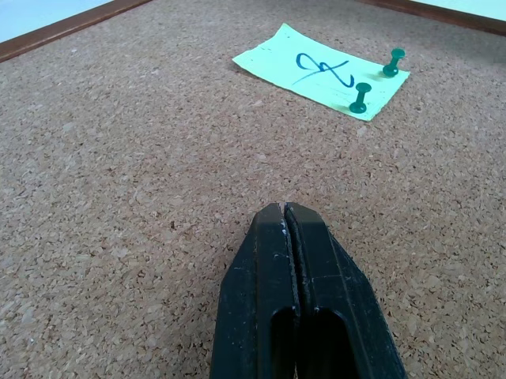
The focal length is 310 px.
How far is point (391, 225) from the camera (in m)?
0.107
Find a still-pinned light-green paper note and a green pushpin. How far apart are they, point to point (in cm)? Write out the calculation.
Still-pinned light-green paper note: pixel (271, 61), depth ≈ 17.2 cm
Green pushpin: pixel (357, 106), depth ≈ 14.6 cm
Offset across the image ≈ 5.1 cm
Depth offset = 17.2 - 14.6 = 2.6 cm
Total distance = sqrt(offset across the image^2 + depth offset^2) = sqrt(5.1^2 + 2.6^2) = 5.7 cm
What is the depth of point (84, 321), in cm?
8.6
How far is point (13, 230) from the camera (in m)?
0.103
